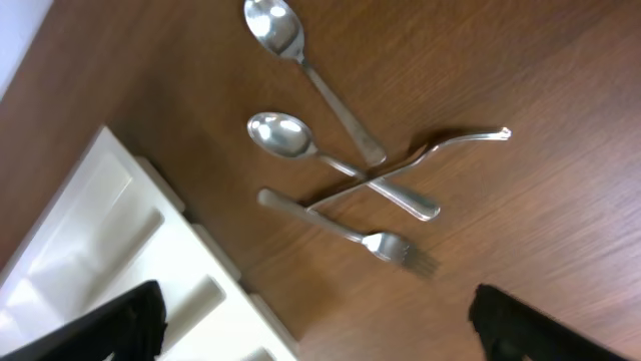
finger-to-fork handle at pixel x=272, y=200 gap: 256 mm.
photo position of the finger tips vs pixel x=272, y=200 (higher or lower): Lower.
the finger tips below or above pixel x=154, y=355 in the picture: Above.
